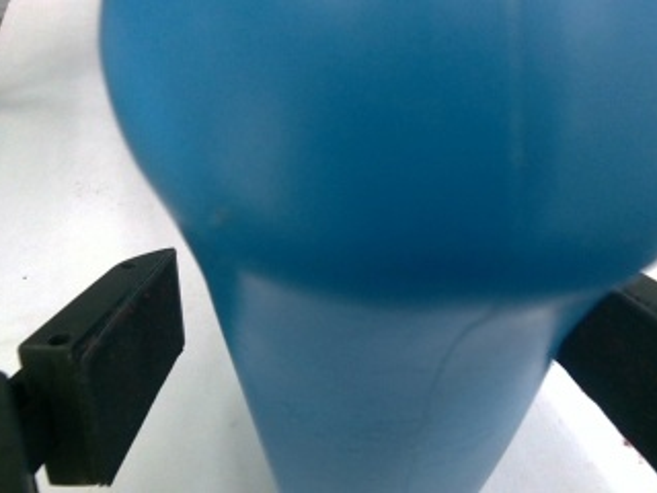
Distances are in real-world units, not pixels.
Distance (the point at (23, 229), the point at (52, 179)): 0.042 metres
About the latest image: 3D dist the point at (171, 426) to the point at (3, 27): 0.453 metres
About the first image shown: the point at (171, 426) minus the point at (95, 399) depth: 0.106 metres
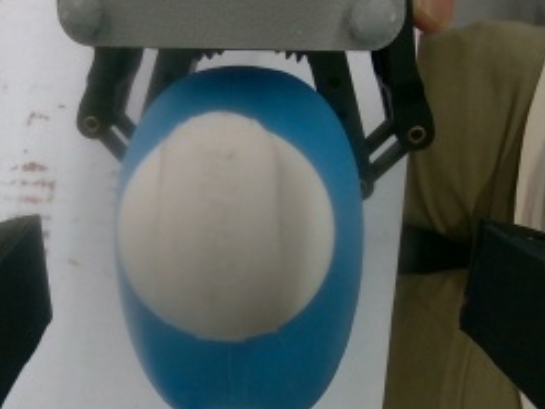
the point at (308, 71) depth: 0.317 metres
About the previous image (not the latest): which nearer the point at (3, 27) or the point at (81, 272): The point at (81, 272)
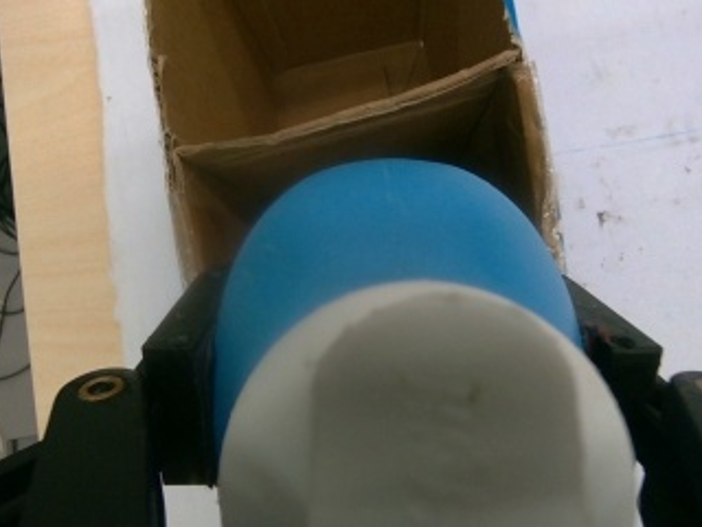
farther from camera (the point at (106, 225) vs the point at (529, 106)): The point at (106, 225)
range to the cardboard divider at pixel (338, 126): 0.130 metres
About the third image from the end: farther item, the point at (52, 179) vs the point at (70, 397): The point at (52, 179)
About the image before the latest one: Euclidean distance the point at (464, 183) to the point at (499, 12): 0.793 metres
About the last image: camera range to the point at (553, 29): 0.283 metres
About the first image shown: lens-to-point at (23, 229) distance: 0.239 metres
